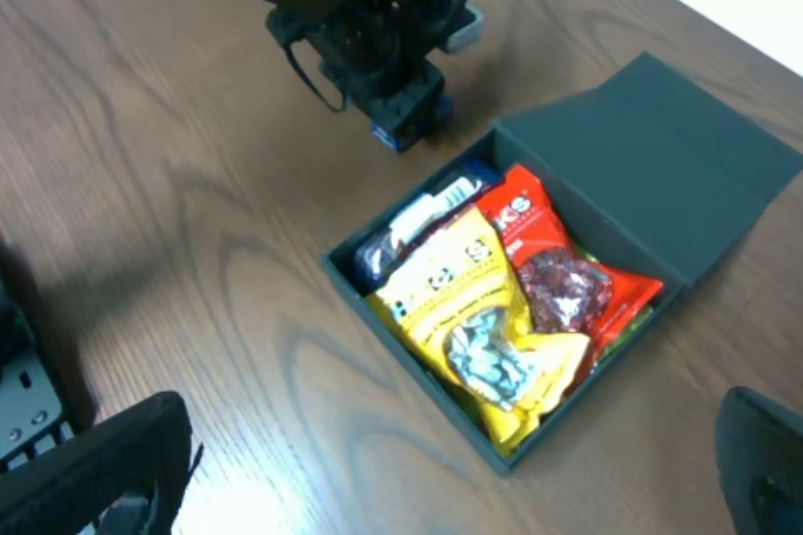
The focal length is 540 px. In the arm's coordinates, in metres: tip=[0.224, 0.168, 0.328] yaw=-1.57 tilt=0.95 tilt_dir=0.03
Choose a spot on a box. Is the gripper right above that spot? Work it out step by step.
Box: pixel (662, 170)
Where the gripper would land: (463, 516)
Error right in the picture ≈ 0.180 m
Error up in the picture ≈ 0.275 m
Picture right, in the arm's axes = (cos(yaw), sin(yaw)) = (cos(-1.57), sin(-1.57)) = (0.001, -1.000)
Picture up, in the arm's axes = (-sin(yaw), cos(yaw)) = (1.000, 0.001)
Move = error right × picture right + error up × picture up = 0.180 × (0.001, -1.000) + 0.275 × (1.000, 0.001) = (0.275, -0.180) m
Goal = tip + move = (0.224, 0.168) + (0.275, -0.180) = (0.499, -0.012) m
Length of the move = √(0.275² + (-0.180)²) = 0.329 m
Lined up (within 0.02 m)? 0.329 ≥ 0.02, so no
